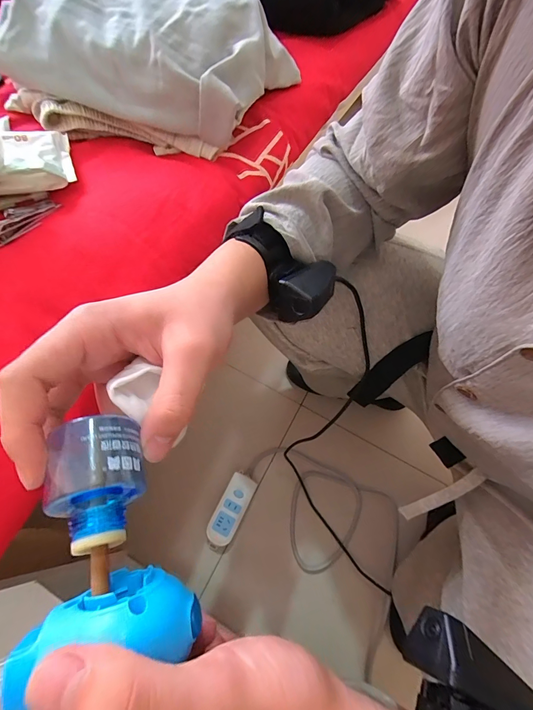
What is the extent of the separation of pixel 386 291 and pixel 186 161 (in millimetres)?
288

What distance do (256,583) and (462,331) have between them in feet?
3.151

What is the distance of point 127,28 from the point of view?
35.9 cm

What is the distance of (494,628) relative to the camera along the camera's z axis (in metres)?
0.297

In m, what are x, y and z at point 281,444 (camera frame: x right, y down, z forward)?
(0.030, 0.189, 0.733)

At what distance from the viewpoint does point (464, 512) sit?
425 millimetres

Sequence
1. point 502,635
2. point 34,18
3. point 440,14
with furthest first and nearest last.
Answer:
1. point 34,18
2. point 502,635
3. point 440,14

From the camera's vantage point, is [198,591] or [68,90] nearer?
[68,90]

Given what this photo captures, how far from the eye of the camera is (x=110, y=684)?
11.0cm

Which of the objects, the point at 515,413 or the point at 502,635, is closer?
the point at 515,413

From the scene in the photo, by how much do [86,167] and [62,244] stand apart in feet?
0.434

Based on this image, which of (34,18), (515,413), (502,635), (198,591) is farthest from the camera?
(198,591)

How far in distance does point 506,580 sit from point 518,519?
68mm

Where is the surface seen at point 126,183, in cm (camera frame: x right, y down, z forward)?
(-15.1, -18.6, 35.3)

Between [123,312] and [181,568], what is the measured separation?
600 millimetres

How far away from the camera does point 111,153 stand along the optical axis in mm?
390

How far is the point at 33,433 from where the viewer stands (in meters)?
0.151

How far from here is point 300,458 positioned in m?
0.705

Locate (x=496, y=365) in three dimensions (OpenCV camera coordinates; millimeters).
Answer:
(149, 6, 223)

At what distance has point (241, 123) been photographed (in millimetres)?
422

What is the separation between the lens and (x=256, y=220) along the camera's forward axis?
256 millimetres

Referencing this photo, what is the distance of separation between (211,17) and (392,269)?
35.6 centimetres

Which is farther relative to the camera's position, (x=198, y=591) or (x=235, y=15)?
(x=198, y=591)
